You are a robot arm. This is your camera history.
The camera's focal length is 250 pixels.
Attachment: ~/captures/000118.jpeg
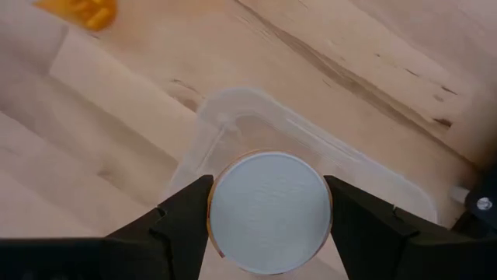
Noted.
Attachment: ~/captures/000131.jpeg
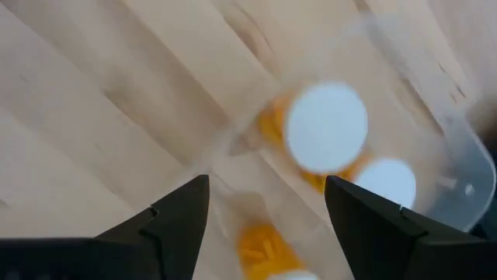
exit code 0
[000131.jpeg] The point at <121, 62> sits 158 millimeters from the camera.
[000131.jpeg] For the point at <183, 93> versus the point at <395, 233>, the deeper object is the point at <183, 93>.
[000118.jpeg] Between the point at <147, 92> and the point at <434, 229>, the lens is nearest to the point at <434, 229>.
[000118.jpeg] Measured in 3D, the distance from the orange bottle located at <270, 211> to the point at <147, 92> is 158 millimeters.
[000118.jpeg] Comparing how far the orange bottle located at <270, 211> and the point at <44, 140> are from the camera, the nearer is the orange bottle located at <270, 211>.
